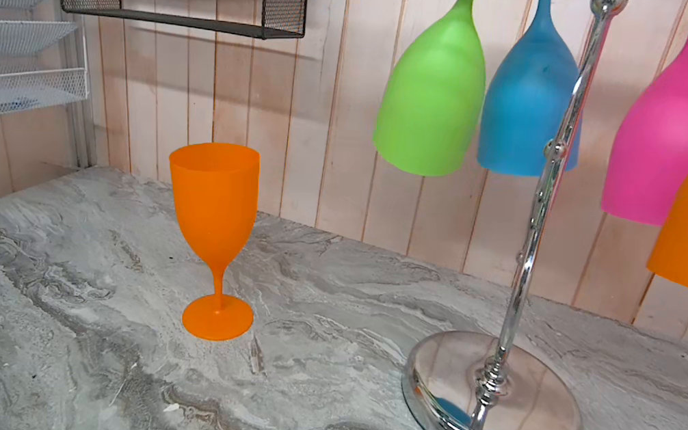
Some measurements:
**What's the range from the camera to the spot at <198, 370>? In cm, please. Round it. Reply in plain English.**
The camera is 40 cm from the spot at <198, 370>.

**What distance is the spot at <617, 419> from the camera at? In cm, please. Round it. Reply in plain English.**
Estimated at 44 cm.

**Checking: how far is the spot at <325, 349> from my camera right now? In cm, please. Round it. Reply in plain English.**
I'd say 46 cm.

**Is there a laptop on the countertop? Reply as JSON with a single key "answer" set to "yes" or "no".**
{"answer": "no"}

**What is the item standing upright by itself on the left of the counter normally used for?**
Drinking beverages

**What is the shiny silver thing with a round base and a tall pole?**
It is a chrome stand for hanging stemmed glasses upside down.

